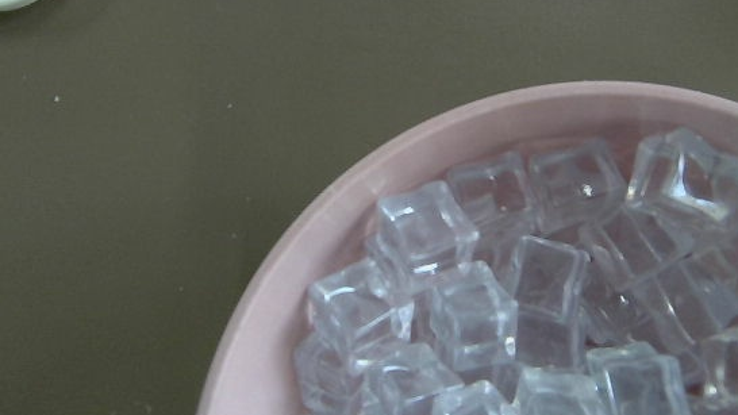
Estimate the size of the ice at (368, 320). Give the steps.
Actual size ≈ 2.7 cm
Edges: (333, 273), (390, 349)
Apparent size = √((390 - 333)² + (349 - 273)²) = 95 px
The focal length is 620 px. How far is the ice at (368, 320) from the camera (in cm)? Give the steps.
Distance = focal length · actual size / apparent size = 620 · 2.7 / 95 = 17.6 cm
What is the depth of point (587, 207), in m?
0.18
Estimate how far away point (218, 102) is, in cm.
26.4
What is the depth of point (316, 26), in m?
0.27
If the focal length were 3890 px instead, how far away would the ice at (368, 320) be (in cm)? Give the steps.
Distance = focal length · actual size / apparent size = 3890 · 2.7 / 95 = 110.6 cm
